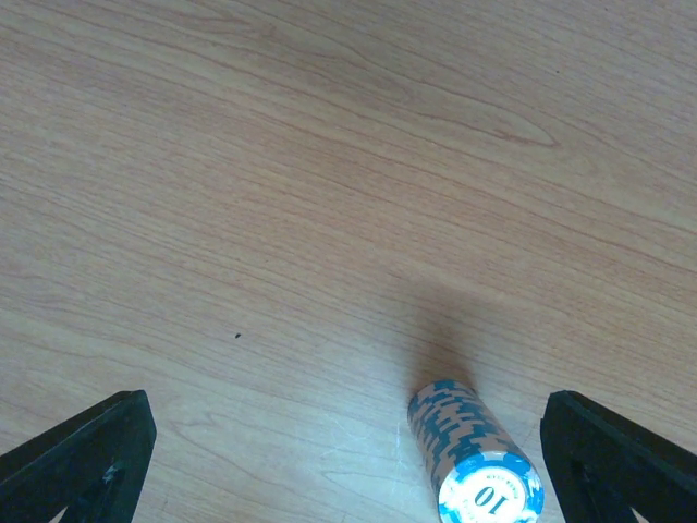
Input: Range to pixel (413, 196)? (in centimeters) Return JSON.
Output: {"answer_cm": 21.0}
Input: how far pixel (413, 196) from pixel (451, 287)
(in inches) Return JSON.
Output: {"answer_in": 1.9}
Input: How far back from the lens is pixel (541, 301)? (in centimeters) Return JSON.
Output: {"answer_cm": 21.7}
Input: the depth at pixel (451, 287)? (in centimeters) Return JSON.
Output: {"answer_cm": 21.6}
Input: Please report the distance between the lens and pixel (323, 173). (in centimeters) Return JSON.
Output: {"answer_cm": 20.8}
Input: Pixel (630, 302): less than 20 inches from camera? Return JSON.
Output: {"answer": true}
